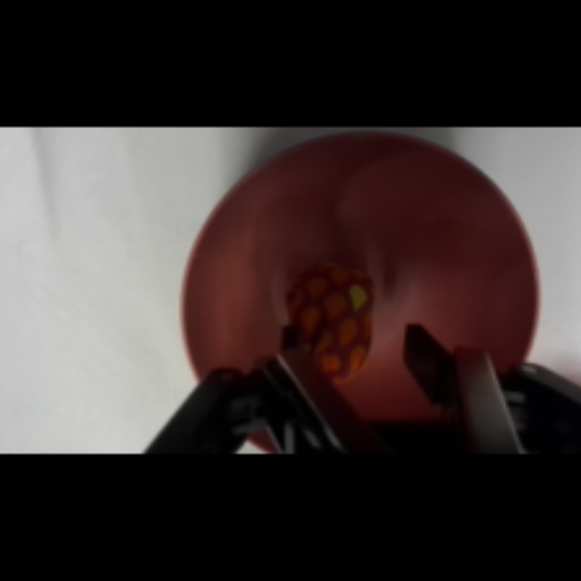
the pink bowl @ [429, 234] z distance from camera (centimeters) = 19
range to the spot at [19, 193] (centimeters) = 20
line length the pink bowl @ [429, 234] to the spot at [343, 203] (centimeters) = 6
the spot at [413, 271] distance from the spot at [63, 421] (centimeters) = 28
the spot at [494, 208] distance from viewpoint (centimeters) = 15
distance from the spot at [19, 193] to the spot at [86, 219] (centimeters) = 4
the spot at [413, 271] range from camera (centimeters) = 20
greater camera distance (the spot at [86, 219], the spot at [444, 195]) = spot at [86, 219]
